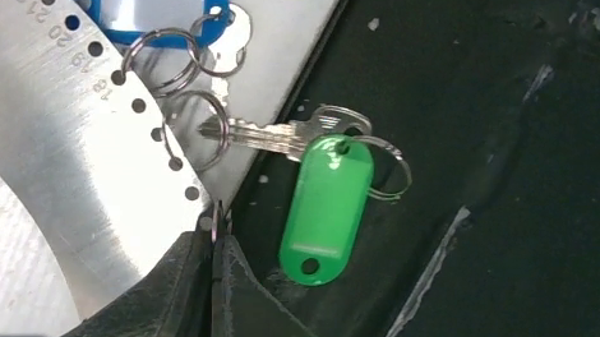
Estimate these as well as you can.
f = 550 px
For the green key at 338,167, the width is 0.9 in.
The actual length of the green key at 338,167 is close to 1.9 in.
Seen from the camera, the green key at 338,167 lies at a depth of 6.6 in.
